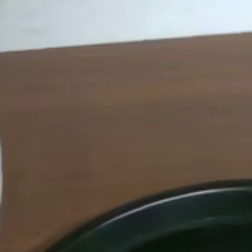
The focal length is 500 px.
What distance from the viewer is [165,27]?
2.023 feet

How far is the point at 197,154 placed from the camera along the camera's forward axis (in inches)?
16.68

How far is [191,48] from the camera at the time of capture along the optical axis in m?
0.60

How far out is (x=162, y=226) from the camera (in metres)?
0.34

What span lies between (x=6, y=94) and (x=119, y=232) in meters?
0.24

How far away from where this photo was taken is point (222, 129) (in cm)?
45.3

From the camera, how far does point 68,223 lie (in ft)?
1.16

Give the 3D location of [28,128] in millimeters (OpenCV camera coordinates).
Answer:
(-91, 2, 457)

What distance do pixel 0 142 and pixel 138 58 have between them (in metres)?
0.21

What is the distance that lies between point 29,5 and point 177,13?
0.577ft

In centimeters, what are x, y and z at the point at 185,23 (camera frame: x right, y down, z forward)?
(6.9, -12.3, 61.8)

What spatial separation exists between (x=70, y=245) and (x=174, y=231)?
73mm

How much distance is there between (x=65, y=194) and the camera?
1.241 ft

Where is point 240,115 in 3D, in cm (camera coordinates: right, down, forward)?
(10.1, -0.9, 47.3)

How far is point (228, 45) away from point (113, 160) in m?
0.26

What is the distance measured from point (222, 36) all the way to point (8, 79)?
0.27 metres

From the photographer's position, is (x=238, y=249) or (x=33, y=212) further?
(x=33, y=212)

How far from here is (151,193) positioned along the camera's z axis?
381 millimetres

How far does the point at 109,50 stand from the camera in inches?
23.66
